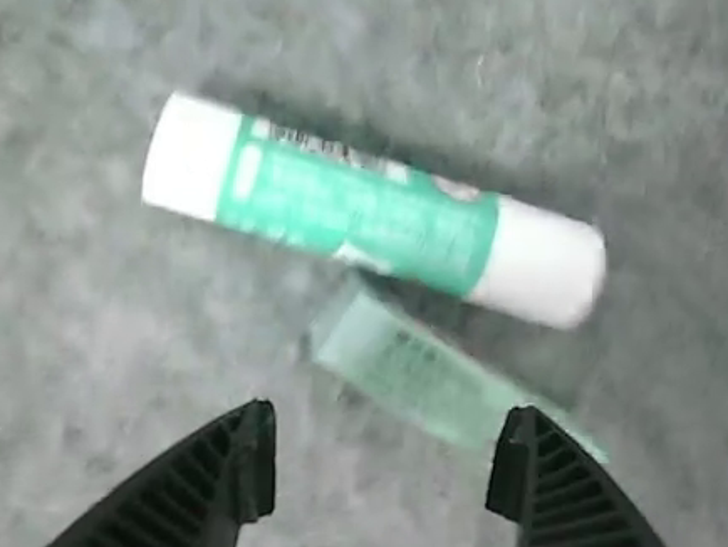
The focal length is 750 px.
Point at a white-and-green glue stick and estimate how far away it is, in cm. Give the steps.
Location: (232, 168)
Edges: (360, 265), (392, 162)
Size in pixels = √((392 − 360)² + (265 − 162)²) = 108 px
Physical size ≈ 1.8 cm
Depth = focal length × physical size ÷ size in pixels = 750 × 1.8 ÷ 108 = 12.5 cm
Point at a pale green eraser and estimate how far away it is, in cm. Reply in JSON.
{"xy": [366, 343], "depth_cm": 13.4}
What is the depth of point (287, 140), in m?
0.122
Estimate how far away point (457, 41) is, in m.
0.142
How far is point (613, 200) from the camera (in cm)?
15.2
